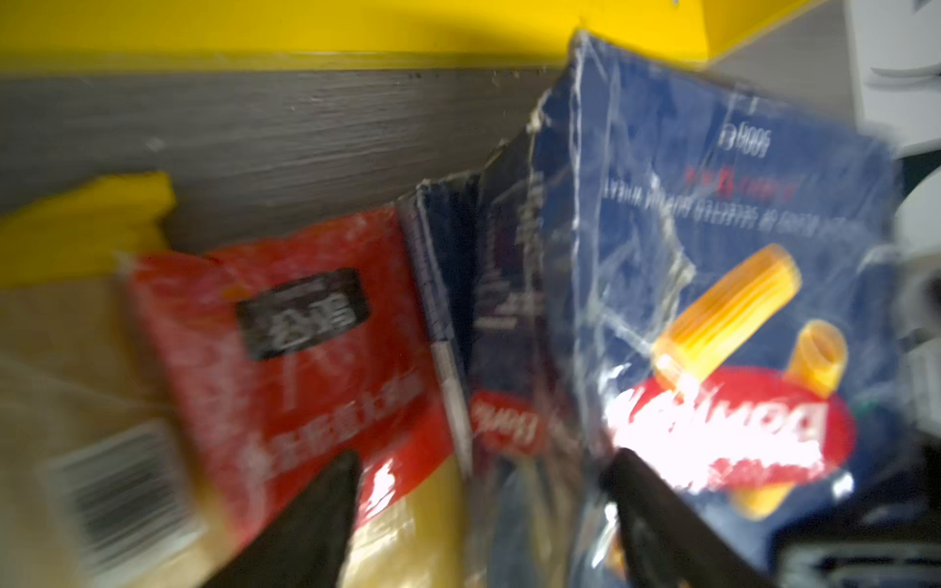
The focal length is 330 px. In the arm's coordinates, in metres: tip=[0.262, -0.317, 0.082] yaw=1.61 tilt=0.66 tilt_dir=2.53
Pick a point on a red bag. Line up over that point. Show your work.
Red bag: pixel (285, 327)
Going straight down, the gripper lands at: (431, 418)
Error right in the picture ≈ -0.052 m
Error up in the picture ≈ 0.037 m
Picture right, in the arm's axes = (cos(yaw), sin(yaw)) = (cos(1.61), sin(1.61)) = (-0.039, 0.999)
Picture up, in the arm's axes = (-sin(yaw), cos(yaw)) = (-0.999, -0.039)
Move = error right × picture right + error up × picture up = -0.052 × (-0.039, 0.999) + 0.037 × (-0.999, -0.039) = (-0.035, -0.053) m
Goal = tip + move = (0.262, -0.317) + (-0.035, -0.053) = (0.227, -0.370) m
Length of the move = √((-0.035)² + (-0.053)²) = 0.064 m
Lined up already (within 0.02 m)? 0.064 ≥ 0.02, so no
